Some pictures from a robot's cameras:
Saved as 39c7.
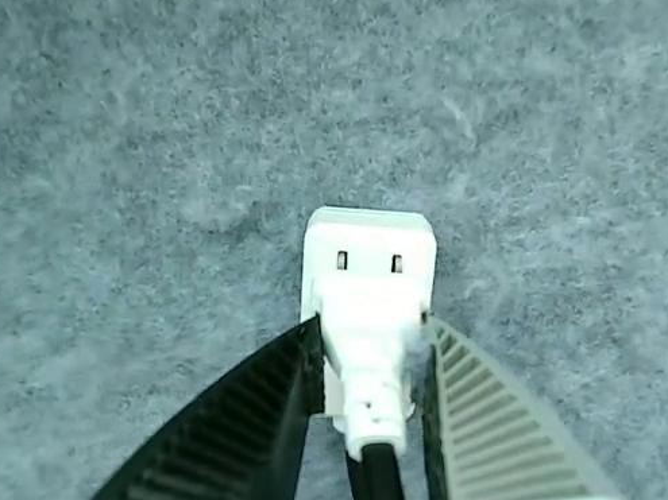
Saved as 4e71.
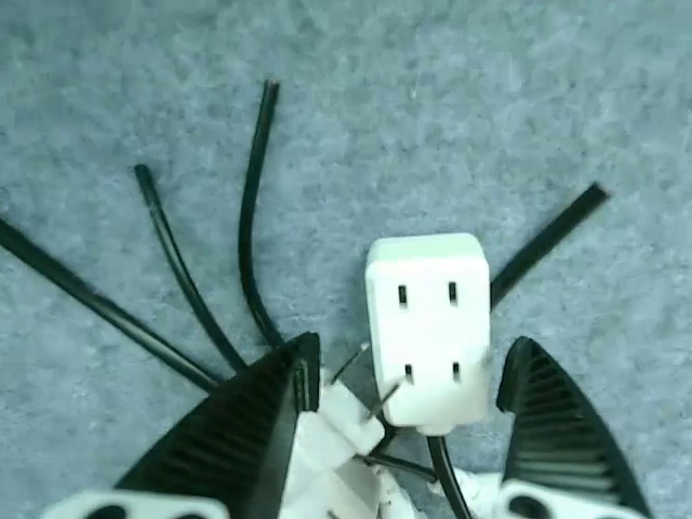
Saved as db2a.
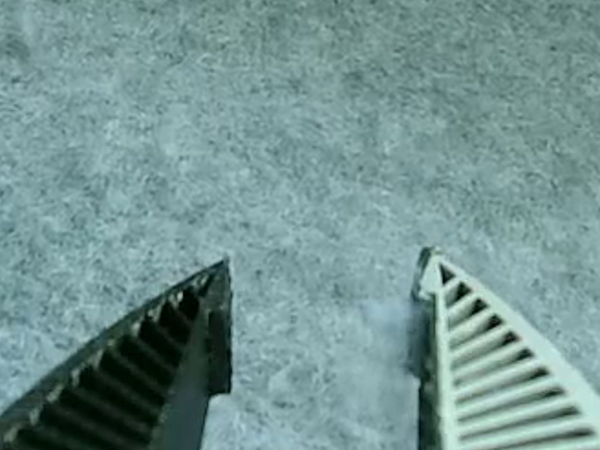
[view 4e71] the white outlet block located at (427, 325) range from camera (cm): 13
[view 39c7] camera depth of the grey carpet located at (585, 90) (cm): 14
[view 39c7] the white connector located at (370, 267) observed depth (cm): 14
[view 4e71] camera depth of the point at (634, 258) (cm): 14
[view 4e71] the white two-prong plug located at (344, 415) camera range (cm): 15
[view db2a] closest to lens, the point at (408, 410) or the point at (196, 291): point at (196, 291)
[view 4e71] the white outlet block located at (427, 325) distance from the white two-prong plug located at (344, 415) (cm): 4
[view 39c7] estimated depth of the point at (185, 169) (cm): 15
